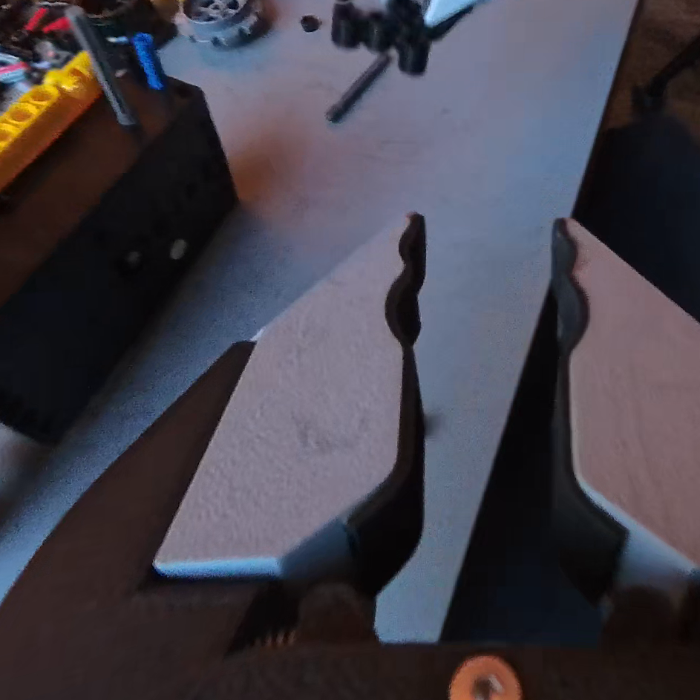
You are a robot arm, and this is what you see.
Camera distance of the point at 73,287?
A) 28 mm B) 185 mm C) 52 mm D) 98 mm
B
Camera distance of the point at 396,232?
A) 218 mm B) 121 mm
B
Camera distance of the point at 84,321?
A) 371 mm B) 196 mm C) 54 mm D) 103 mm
B
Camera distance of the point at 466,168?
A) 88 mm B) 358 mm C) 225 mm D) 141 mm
C
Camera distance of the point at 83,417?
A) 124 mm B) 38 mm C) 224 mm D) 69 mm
C
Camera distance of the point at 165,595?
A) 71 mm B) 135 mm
A
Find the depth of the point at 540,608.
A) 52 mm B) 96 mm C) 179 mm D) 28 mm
C
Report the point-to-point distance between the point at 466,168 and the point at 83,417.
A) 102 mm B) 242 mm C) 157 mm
C
